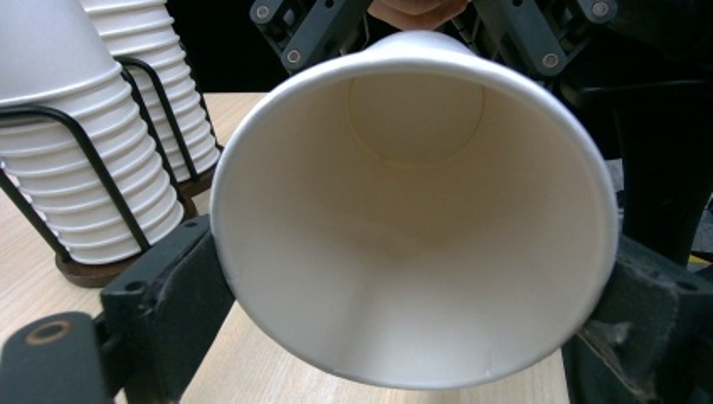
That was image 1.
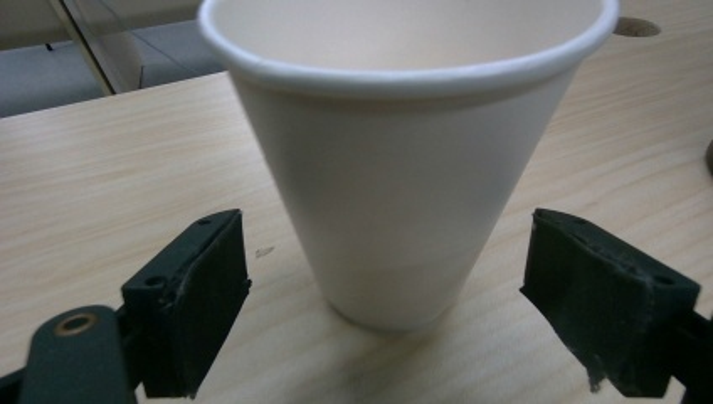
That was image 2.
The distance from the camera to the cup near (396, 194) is 3 in.
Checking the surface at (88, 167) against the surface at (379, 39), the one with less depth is the surface at (379, 39).
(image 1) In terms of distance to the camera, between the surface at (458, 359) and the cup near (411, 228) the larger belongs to the cup near (411, 228).
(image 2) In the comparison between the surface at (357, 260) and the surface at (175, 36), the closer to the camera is the surface at (357, 260).
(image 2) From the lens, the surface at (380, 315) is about 5 in away.
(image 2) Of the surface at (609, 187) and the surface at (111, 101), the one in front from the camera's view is the surface at (609, 187).
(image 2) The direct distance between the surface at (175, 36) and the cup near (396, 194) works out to 90 in.
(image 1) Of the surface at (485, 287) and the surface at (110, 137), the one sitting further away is the surface at (110, 137).
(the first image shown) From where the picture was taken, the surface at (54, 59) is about 8 in away.
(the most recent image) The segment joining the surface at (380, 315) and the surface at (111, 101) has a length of 11 in.
